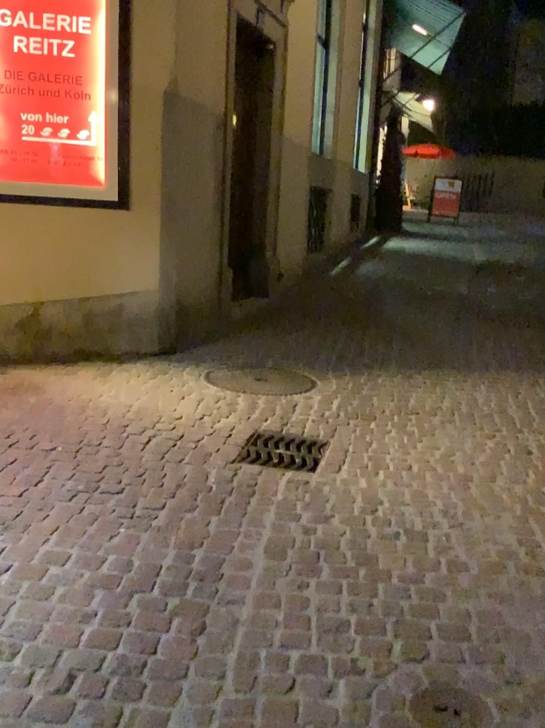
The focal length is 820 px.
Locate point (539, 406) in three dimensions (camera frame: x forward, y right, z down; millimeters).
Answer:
(4773, 1564, 252)

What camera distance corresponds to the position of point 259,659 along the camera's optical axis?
224 centimetres

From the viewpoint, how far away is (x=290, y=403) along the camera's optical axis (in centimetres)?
472

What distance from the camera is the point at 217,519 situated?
313 cm

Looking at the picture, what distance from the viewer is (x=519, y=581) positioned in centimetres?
270

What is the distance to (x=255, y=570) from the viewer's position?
2.74 m

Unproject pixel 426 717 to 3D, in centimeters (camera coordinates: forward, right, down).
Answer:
(201, 38, 87)

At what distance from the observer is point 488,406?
4.76 metres

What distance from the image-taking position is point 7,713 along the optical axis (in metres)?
1.94

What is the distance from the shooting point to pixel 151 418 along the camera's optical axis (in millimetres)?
4292

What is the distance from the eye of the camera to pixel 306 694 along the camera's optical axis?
2095 mm

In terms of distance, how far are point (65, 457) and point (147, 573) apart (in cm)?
114

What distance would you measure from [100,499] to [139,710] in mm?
1300

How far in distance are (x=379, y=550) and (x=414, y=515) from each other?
0.37 m

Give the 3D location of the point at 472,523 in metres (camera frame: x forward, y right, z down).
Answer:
(3.16, 0.78, 0.62)
